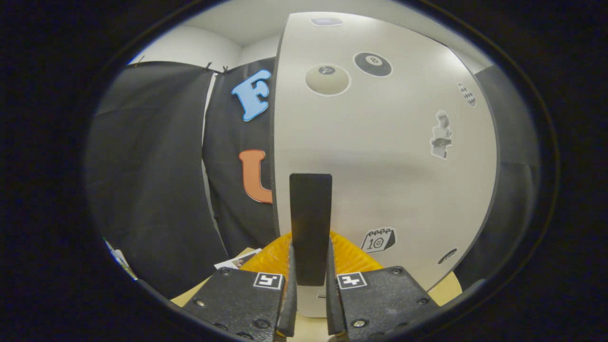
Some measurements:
From the camera's viewpoint, is point x=378, y=148 closer in than point x=265, y=221? Write 1 for yes and 0 for no.
1
How much distance separates the camera from the white shoe cabinet door at x=380, y=156? Reply in plain English.
14.0 centimeters from the camera.
Not the pixel distance, the real one: how far is point x=251, y=112 from the white shoe cabinet door at x=380, y=156? Reply in plain English.
They're about 88.6 centimeters apart.
Distance of point x=307, y=150 from the lens? Reply in plain English.
That's 15.0 centimeters.
please estimate depth for point x=250, y=220
Reply in plain English.
About 85.1 centimeters from the camera.
